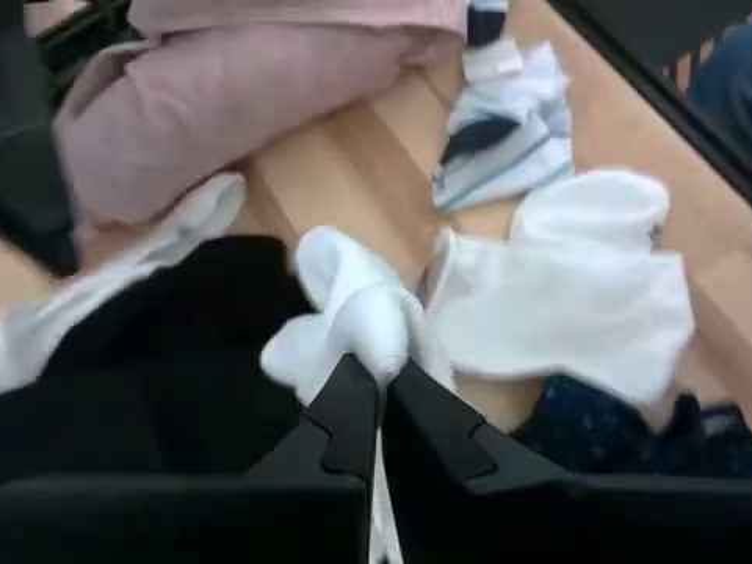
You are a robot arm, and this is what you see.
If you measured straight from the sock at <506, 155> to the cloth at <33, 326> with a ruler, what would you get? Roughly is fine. 0.30m.
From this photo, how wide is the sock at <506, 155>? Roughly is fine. 0.07m.
